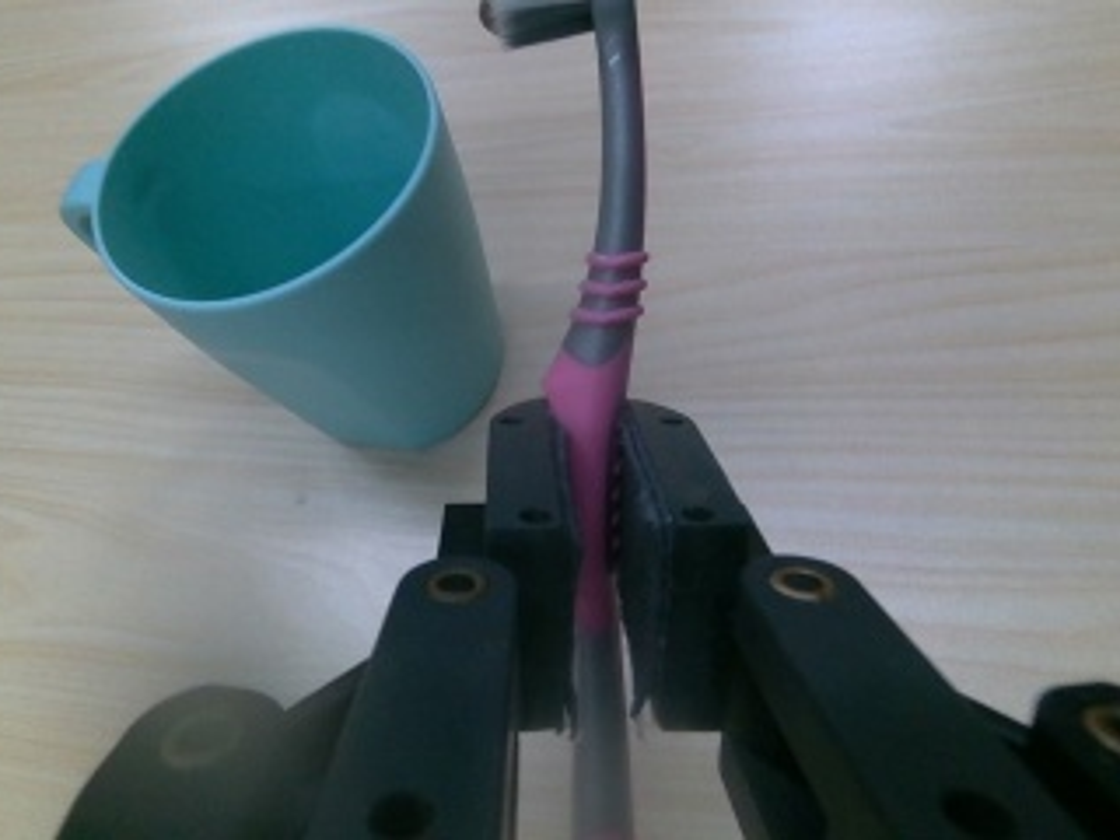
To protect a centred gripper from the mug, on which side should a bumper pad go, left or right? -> left
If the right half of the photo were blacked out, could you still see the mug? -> yes
